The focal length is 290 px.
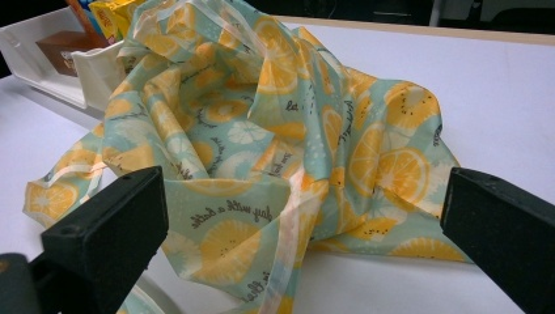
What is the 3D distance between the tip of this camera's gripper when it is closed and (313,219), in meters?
0.026

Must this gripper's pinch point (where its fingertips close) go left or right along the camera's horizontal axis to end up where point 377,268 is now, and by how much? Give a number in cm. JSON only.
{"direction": "right", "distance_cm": 5.1}

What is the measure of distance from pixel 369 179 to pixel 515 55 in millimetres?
293

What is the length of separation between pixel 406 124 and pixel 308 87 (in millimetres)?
83

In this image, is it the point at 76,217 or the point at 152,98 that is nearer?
the point at 76,217

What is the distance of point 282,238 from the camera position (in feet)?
0.400

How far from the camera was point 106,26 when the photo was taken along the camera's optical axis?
33.0cm

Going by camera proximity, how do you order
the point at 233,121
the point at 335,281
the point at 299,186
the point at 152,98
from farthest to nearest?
the point at 233,121
the point at 152,98
the point at 335,281
the point at 299,186

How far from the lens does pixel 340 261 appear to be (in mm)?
176

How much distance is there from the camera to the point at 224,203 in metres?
0.124

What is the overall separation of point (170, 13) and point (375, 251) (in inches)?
8.63

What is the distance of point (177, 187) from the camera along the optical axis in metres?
0.107

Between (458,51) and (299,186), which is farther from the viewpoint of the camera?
(458,51)

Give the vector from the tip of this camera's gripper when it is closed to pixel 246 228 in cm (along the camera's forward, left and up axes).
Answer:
(1.9, 2.3, -2.6)

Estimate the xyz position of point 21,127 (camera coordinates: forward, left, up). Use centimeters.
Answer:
(35.3, 31.9, 3.6)

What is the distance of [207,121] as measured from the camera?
30.4cm

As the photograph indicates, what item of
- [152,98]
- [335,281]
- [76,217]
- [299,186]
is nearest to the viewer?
[76,217]

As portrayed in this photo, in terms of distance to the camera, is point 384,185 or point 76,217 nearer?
point 76,217

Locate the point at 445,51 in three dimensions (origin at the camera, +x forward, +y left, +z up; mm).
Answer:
(354, -211, 132)

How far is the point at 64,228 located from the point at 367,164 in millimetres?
159

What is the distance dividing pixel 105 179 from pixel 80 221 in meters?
0.228

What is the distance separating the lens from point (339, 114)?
178 millimetres

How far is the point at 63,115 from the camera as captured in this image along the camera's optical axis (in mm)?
362

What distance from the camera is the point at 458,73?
31.3 cm

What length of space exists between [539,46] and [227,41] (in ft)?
1.225

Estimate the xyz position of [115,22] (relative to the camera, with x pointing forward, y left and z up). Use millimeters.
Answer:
(308, 176, 146)

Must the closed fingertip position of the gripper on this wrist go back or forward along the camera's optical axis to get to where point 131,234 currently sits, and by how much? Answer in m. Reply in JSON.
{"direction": "back", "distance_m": 0.043}
